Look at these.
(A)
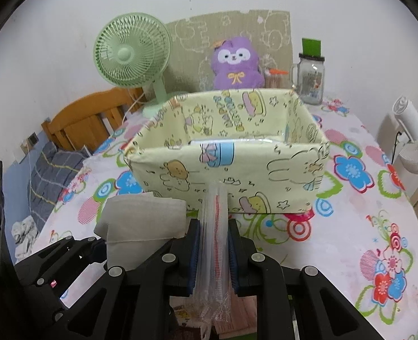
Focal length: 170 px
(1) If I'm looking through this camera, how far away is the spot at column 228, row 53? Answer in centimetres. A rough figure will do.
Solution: The depth at the spot at column 228, row 53 is 41 centimetres.
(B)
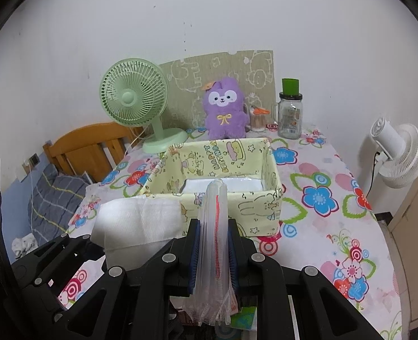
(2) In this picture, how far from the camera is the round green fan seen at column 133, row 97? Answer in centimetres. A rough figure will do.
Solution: The distance from the camera to the round green fan seen at column 133, row 97 comes out to 42 centimetres.
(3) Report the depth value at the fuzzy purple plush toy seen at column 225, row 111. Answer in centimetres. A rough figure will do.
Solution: The fuzzy purple plush toy seen at column 225, row 111 is at a depth of 52 centimetres.
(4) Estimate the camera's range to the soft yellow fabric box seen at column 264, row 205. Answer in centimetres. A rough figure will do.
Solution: Judging by eye, the soft yellow fabric box seen at column 264, row 205 is 21 centimetres from the camera.
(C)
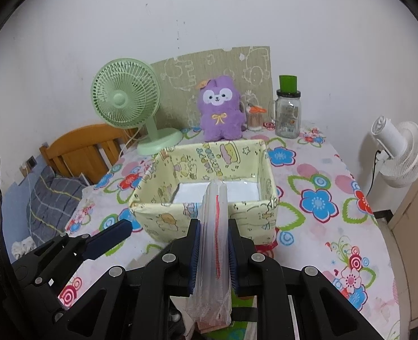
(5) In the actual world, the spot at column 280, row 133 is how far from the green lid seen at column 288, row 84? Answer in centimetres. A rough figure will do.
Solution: Taking depth into account, the spot at column 280, row 133 and the green lid seen at column 288, row 84 are 15 centimetres apart.
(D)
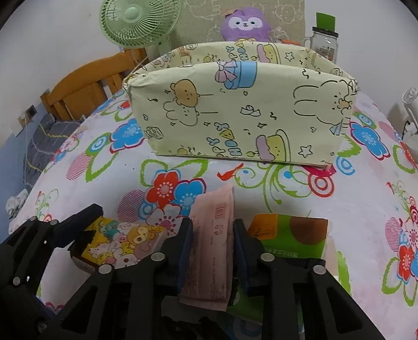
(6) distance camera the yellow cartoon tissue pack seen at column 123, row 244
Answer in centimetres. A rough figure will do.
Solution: Measured from the camera, the yellow cartoon tissue pack seen at column 123, row 244 is 10 centimetres away.
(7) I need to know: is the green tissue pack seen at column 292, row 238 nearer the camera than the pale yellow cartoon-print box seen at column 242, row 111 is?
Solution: Yes
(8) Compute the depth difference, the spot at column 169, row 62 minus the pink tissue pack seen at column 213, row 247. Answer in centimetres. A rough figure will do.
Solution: The depth of the spot at column 169, row 62 minus the depth of the pink tissue pack seen at column 213, row 247 comes out to 8 centimetres.
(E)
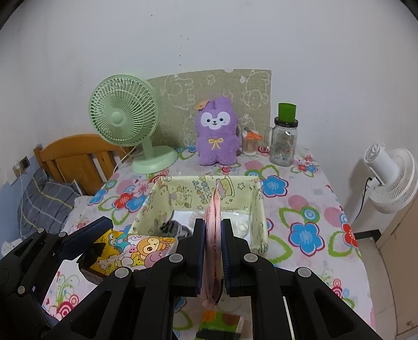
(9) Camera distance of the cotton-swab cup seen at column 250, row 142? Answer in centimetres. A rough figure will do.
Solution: The distance between the lens and the cotton-swab cup seen at column 250, row 142 is 55 centimetres.
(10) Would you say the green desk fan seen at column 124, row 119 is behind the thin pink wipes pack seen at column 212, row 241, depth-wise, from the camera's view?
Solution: Yes
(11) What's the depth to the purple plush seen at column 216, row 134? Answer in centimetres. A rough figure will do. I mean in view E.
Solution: From where the picture was taken, the purple plush seen at column 216, row 134 is about 51 centimetres away.
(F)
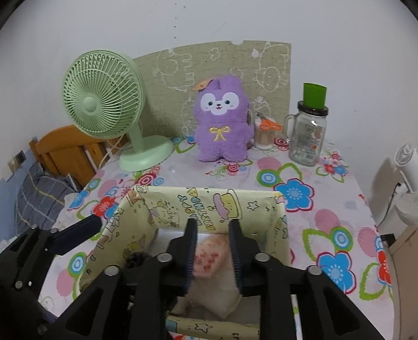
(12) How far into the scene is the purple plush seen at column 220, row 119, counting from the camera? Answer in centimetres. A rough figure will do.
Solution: The range from the camera to the purple plush seen at column 220, row 119 is 38 centimetres.
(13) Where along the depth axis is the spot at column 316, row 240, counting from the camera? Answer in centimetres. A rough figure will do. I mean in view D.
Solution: The spot at column 316, row 240 sits 8 centimetres from the camera.
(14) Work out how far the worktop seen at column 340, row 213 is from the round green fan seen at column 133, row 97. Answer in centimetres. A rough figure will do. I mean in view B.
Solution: The estimated distance from the round green fan seen at column 133, row 97 to the worktop seen at column 340, row 213 is 56 centimetres.
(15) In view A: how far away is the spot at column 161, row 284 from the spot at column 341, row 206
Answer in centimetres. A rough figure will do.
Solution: The actual distance between the spot at column 341, row 206 and the spot at column 161, row 284 is close to 22 centimetres.
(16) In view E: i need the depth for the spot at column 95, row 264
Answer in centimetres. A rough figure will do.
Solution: The camera sees the spot at column 95, row 264 at a depth of 9 centimetres.
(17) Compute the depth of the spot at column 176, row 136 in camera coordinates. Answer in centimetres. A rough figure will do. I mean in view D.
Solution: The distance between the lens and the spot at column 176, row 136 is 16 centimetres.
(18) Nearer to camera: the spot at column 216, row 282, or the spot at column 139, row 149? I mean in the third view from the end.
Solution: Of the spot at column 139, row 149 and the spot at column 216, row 282, the one nearer the lens is the spot at column 216, row 282.
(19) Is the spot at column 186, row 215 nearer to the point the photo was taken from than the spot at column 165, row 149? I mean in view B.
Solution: Yes
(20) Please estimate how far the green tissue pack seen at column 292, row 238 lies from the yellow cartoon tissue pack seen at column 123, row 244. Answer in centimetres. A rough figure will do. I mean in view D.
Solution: A straight line from the green tissue pack seen at column 292, row 238 to the yellow cartoon tissue pack seen at column 123, row 244 would be 11 centimetres long.
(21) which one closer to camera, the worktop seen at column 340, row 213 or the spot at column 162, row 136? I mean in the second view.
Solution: Comparing how far the worktop seen at column 340, row 213 and the spot at column 162, row 136 are from the camera, the nearer is the worktop seen at column 340, row 213.
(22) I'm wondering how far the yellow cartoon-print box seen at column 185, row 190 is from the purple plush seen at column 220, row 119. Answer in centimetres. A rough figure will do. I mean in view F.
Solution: The 3D distance between the purple plush seen at column 220, row 119 and the yellow cartoon-print box seen at column 185, row 190 comes to 23 centimetres.
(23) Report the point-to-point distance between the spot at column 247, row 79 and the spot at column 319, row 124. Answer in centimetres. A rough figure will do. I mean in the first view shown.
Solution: The segment joining the spot at column 247, row 79 and the spot at column 319, row 124 has a length of 22 centimetres.
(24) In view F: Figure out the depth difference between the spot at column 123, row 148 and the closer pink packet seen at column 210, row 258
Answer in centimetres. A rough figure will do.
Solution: The depth of the spot at column 123, row 148 minus the depth of the pink packet seen at column 210, row 258 comes out to 33 centimetres.
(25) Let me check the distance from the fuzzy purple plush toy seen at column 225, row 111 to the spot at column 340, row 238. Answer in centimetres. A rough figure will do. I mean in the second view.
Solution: Straight-line distance, the fuzzy purple plush toy seen at column 225, row 111 to the spot at column 340, row 238: 46 centimetres.
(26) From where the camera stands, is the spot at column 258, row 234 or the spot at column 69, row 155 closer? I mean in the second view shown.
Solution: Between the spot at column 258, row 234 and the spot at column 69, row 155, the one more in the foreground is the spot at column 258, row 234.
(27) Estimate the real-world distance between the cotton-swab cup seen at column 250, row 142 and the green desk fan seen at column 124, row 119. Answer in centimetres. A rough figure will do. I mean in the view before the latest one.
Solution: Between the cotton-swab cup seen at column 250, row 142 and the green desk fan seen at column 124, row 119, the distance is 39 centimetres.
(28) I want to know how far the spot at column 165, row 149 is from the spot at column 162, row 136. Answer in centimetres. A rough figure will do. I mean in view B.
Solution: A string stretched from the spot at column 165, row 149 to the spot at column 162, row 136 would measure 7 centimetres.
